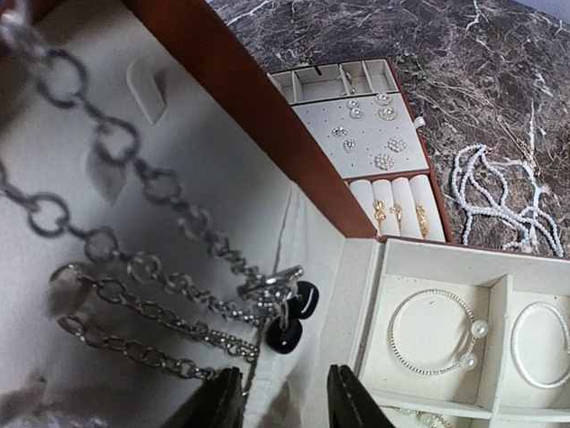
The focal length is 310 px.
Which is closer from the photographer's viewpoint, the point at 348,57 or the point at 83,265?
the point at 83,265

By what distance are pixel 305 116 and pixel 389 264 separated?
0.492ft

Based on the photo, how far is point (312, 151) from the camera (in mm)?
105

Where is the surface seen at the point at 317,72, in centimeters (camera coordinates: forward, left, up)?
(29.6, -3.4, 14.6)

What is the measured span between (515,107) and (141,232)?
35.4 centimetres

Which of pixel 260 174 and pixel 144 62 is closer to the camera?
pixel 144 62

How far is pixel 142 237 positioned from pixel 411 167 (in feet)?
0.664

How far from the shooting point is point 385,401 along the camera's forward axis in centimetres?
14.8

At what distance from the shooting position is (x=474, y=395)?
0.146 meters

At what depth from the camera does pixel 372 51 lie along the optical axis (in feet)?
1.081

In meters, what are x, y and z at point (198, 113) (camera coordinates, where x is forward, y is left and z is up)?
(0.080, 0.023, 0.028)

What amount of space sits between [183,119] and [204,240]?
3.3 cm

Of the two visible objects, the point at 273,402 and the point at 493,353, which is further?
the point at 493,353

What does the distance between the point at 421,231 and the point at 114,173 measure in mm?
188

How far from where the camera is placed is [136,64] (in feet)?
0.200

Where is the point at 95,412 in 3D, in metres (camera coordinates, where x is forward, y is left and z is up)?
(0.050, 0.043, -0.045)

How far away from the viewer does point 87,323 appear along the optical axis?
5.1cm

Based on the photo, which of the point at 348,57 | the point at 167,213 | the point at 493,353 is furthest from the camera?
the point at 348,57

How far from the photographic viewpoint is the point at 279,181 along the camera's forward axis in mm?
112

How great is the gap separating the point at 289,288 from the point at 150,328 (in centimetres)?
5.0

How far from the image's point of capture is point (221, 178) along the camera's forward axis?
0.289 feet

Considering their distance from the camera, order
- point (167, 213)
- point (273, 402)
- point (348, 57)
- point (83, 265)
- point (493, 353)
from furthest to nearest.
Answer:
1. point (348, 57)
2. point (493, 353)
3. point (273, 402)
4. point (167, 213)
5. point (83, 265)

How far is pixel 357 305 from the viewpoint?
145 mm
